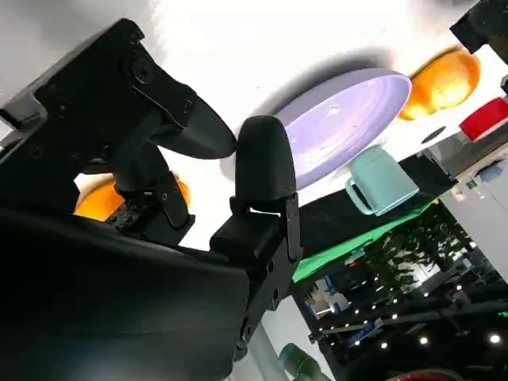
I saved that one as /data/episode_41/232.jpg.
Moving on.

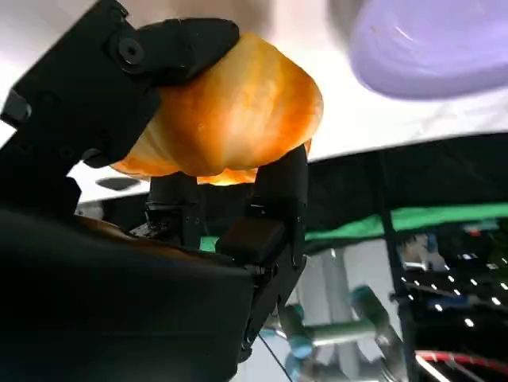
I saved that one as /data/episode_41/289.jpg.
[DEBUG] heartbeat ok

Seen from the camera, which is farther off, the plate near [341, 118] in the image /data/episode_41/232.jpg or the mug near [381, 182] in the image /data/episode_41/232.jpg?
the mug

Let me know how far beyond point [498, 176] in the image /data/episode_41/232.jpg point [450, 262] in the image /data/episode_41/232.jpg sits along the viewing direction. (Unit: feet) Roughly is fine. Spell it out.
six feet

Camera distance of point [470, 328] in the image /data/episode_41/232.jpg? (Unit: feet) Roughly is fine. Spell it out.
twelve feet

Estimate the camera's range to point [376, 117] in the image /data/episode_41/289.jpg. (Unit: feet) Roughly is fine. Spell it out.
one foot

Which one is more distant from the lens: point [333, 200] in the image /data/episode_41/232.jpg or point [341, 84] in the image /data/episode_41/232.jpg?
point [333, 200] in the image /data/episode_41/232.jpg

